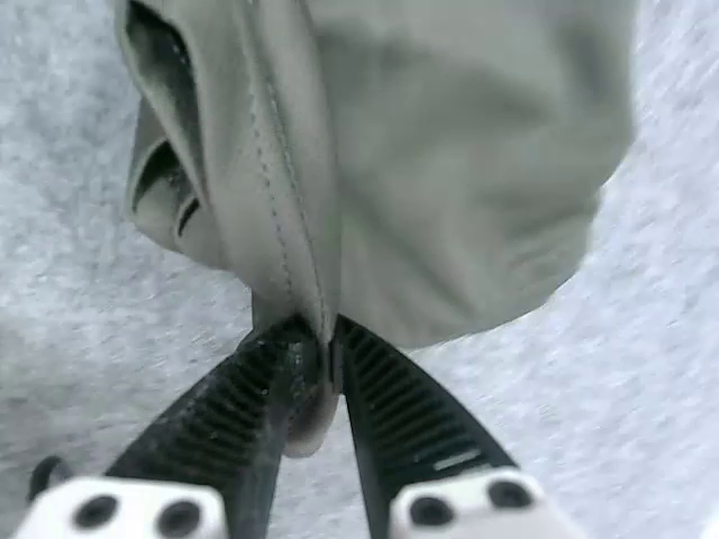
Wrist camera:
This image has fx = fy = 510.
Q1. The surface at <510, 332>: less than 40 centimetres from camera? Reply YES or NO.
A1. YES

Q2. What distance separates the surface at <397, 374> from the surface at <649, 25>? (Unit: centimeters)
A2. 18.0 centimetres

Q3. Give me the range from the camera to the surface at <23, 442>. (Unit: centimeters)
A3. 18.0 centimetres

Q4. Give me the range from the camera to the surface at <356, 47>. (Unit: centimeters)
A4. 15.2 centimetres

